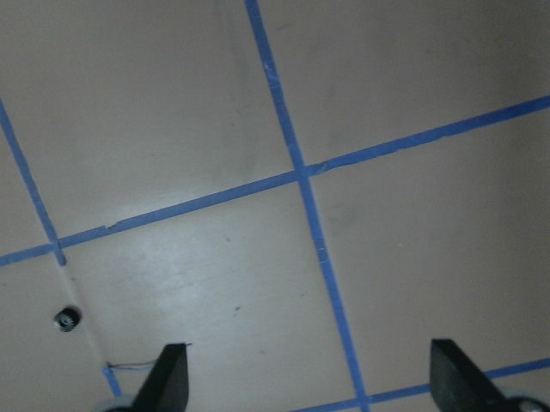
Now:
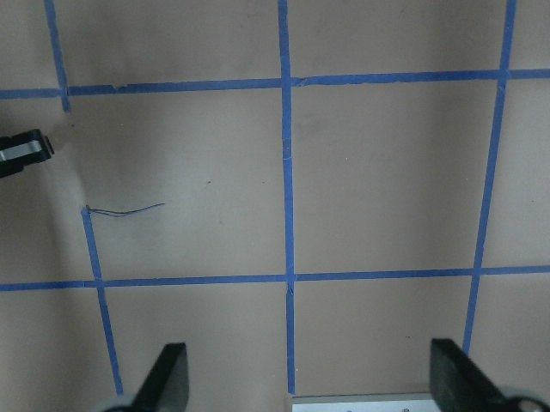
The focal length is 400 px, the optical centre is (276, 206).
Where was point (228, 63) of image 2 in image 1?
[227, 170]
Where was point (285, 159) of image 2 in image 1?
[323, 262]
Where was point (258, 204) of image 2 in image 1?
[303, 322]
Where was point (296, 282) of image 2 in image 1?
[371, 405]
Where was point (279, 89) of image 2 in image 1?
[295, 183]
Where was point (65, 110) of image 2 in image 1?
[62, 264]
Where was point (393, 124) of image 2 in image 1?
[450, 190]
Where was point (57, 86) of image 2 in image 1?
[47, 241]
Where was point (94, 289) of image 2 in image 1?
out of view
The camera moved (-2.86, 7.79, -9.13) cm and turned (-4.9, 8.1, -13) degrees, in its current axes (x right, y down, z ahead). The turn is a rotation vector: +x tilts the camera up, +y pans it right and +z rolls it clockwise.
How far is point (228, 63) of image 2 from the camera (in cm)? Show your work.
Match in image 1: (227, 170)
Lens distortion: small
Corrected for the turn = (227, 170) rotated by (4.9, -8.1, 13) degrees = (181, 117)
Disparity in y = 117 - 63 = 54 px
Pixels from centre = 117 - 206 = -89 px
Depth = (focal length * move down - pixels from centre * move ahead) / disparity = (400 * 7.79 - (-89) * (-9.13)) / 54 = (3116 - 812.57) / 54 = 2303.43 / 54 = 42.7 cm
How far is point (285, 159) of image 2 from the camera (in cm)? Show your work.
Match in image 1: (323, 262)
Lens distortion: small
Corrected for the turn = (323, 262) rotated by (4.9, -8.1, 13) degrees = (257, 230)
Disparity in y = 230 - 159 = 71 px
Pixels from centre = 230 - 206 = 24 px
Depth = (focal length * move down - pixels from centre * move ahead) / disparity = (400 * 7.79 - 24 * (-9.13)) / 71 = (3116 - (-219.12)) / 71 = 3335.12 / 71 = 47.0 cm
